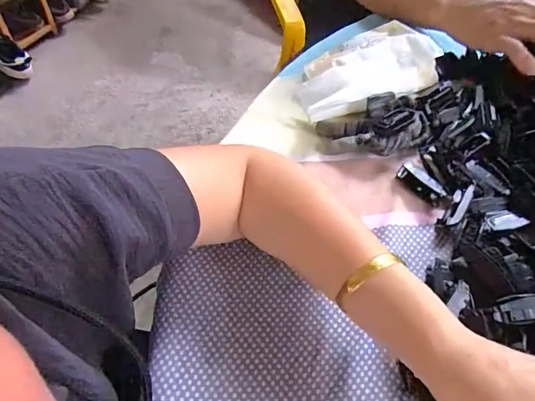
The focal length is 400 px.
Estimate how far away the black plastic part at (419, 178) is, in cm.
39.2
